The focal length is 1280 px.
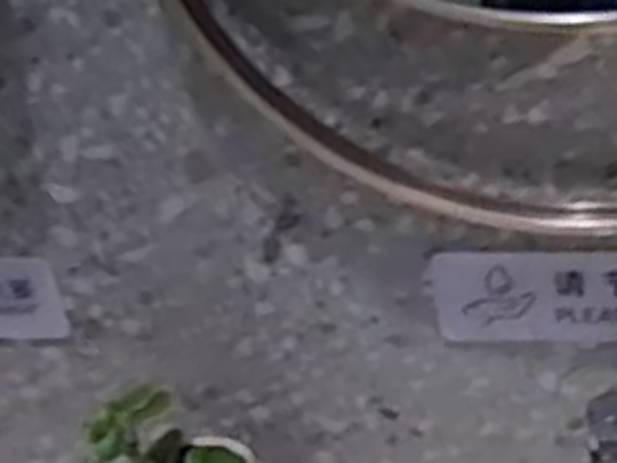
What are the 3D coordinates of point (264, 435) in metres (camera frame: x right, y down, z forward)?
(-0.037, 0.174, 1.097)

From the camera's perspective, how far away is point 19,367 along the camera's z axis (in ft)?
3.674

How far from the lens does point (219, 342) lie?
1056 mm

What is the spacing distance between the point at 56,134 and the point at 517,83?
1.160ft

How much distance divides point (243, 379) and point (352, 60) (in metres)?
0.307

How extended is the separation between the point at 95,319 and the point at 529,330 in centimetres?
35.6

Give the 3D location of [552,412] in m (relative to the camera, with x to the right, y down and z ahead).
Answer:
(0.194, 0.145, 1.005)

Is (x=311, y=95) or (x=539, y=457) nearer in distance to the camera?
(x=311, y=95)

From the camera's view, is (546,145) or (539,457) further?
(539,457)

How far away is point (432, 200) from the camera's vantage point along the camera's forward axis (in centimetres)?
92.1

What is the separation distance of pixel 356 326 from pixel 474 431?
132 mm

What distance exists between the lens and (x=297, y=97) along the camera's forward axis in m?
0.940

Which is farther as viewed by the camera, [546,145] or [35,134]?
[35,134]

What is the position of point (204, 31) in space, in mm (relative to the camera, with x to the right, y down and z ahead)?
(-73, -142, 932)

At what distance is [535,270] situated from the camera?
94.0 cm

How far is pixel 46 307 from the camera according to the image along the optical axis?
1084 mm

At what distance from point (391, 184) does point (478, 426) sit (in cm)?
23.4

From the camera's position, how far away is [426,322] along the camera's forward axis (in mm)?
994

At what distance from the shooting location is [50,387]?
112.0cm

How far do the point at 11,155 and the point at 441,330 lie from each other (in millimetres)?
359

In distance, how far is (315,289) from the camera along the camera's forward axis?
3.295ft
